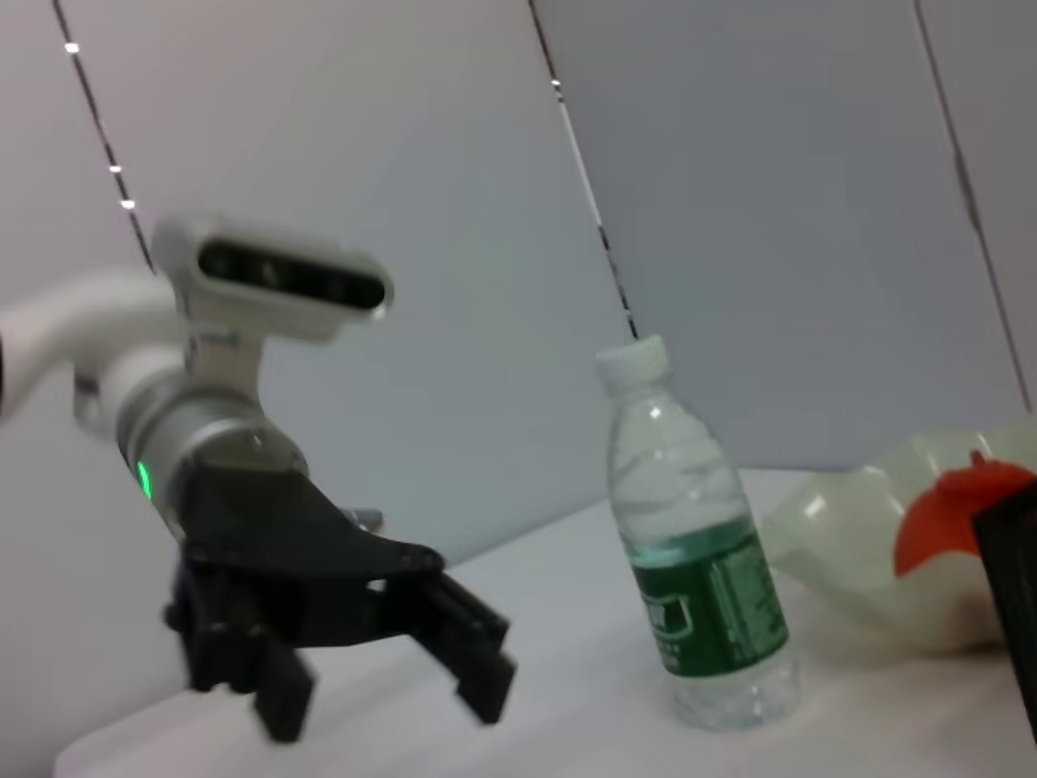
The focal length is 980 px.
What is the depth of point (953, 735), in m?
0.394
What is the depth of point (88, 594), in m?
0.804
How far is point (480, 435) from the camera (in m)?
0.931
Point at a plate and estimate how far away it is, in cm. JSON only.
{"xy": [859, 550], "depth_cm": 55.3}
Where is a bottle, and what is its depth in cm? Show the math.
Position in the image: (705, 584)
Edge pixels: (626, 346), (753, 726)
Apparent size = √((753 - 626)² + (726 - 346)²) = 401 px
Actual size ≈ 18.0 cm
Distance = focal length × actual size / apparent size = 980 × 18.0 / 401 = 44.0 cm
